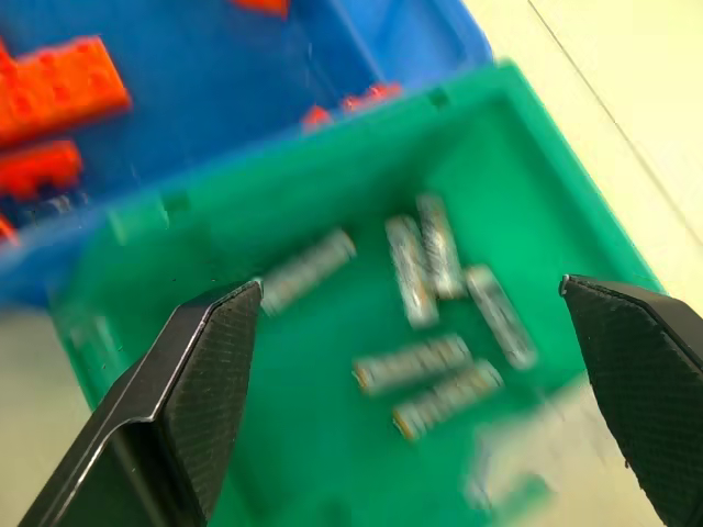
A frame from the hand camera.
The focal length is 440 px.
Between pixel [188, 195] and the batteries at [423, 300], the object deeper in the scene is the batteries at [423, 300].
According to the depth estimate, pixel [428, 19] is 7.4 inches from the camera.
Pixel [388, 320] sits 7.9 inches from the camera.
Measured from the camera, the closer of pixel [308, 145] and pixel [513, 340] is pixel [308, 145].
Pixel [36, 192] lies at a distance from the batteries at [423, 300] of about 6.9 inches.
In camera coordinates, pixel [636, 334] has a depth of 2.9 inches.
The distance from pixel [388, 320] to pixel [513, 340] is 2.2 inches.
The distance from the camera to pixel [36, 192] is 7.2 inches.
